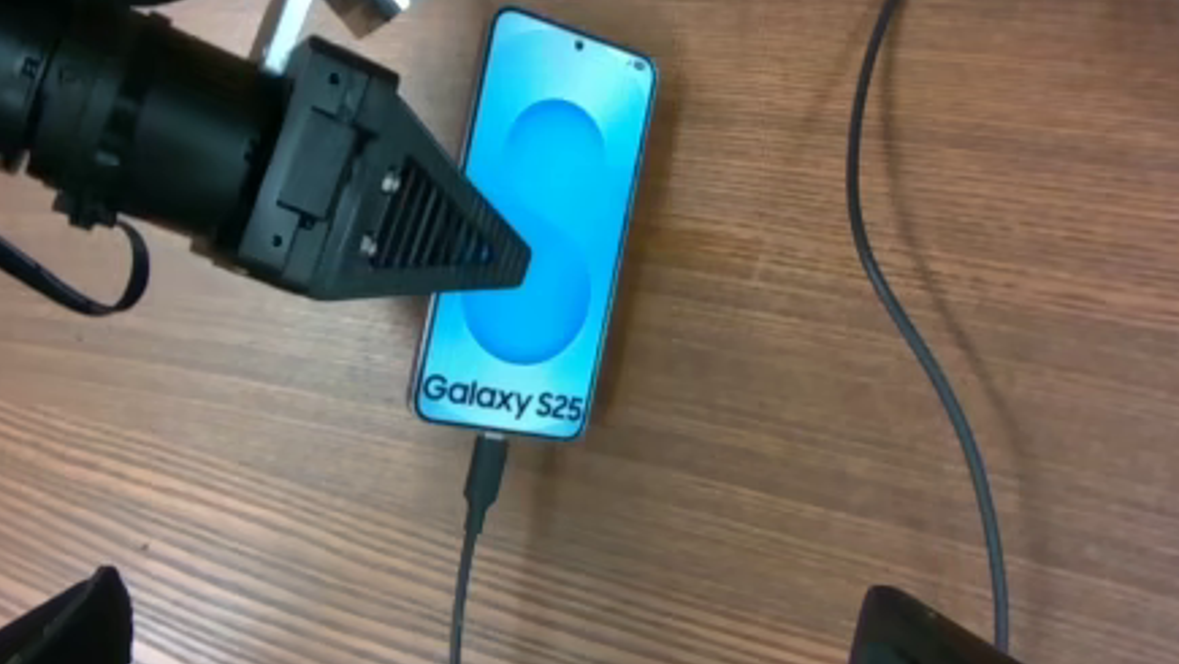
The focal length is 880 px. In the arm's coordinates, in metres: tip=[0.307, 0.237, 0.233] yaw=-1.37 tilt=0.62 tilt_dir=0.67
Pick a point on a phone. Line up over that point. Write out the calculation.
Phone: at (508, 364)
Where the gripper would land: (694, 471)
Gap right in the image ≈ -0.060 m
Gap up in the image ≈ 0.038 m
Image right, in the arm's axes = (cos(yaw), sin(yaw)) = (cos(-1.37), sin(-1.37)) = (0.199, -0.980)
Image up, in the arm's axes = (-sin(yaw), cos(yaw)) = (0.980, 0.199)
Move = gap right · image right + gap up · image up = -0.060 · (0.199, -0.980) + 0.038 · (0.980, 0.199) = (0.025, 0.066) m
New position = tip + move = (0.307, 0.237) + (0.025, 0.066) = (0.332, 0.303) m
Length of the move = √(0.025² + 0.066²) = 0.071 m
Lined up before the move (within 0.02 m)? 0.071 ≥ 0.02, so no
